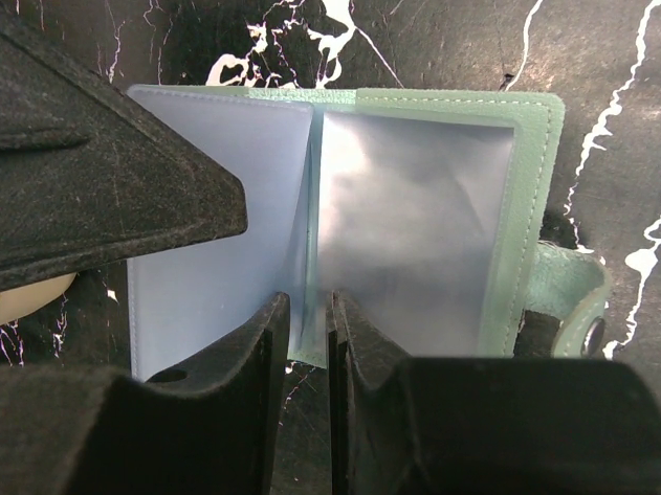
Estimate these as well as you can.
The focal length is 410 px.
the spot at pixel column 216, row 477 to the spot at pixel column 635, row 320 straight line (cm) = 12
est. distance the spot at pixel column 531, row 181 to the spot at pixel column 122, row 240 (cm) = 10
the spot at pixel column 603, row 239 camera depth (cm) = 12
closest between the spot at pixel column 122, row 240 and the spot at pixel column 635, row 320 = spot at pixel column 122, row 240
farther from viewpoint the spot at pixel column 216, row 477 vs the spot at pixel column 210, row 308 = spot at pixel column 210, row 308
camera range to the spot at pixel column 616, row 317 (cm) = 12
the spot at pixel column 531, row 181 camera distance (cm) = 11
